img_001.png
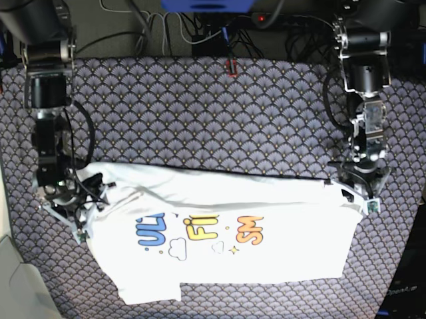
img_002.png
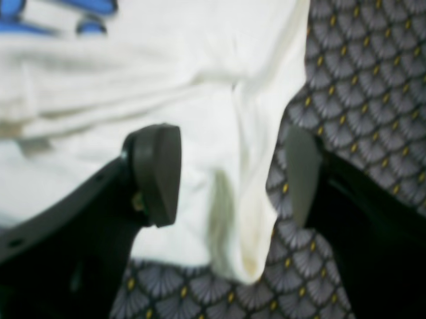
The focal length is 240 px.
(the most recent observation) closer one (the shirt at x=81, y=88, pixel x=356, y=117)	shirt at x=81, y=88
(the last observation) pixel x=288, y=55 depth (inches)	8
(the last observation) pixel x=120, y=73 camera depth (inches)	7
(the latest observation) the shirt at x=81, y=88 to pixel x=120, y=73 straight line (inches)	1
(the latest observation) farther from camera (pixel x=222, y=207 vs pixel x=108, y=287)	pixel x=222, y=207
